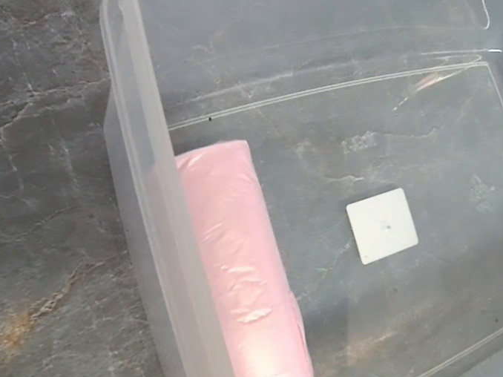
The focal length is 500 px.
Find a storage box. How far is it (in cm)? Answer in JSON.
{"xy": [483, 65], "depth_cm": 31.9}
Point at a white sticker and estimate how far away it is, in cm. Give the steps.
Position in the image: (384, 229)
Edges: (373, 197), (391, 254)
Size in pixels = √((391 − 373)² + (254 − 197)²) = 60 px
True size ≈ 3.1 cm
Depth = focal length × true size / size in pixels = 500 × 3.1 / 60 = 25.8 cm
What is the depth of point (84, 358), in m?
0.204
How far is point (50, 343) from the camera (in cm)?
20.0
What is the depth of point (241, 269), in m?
0.185
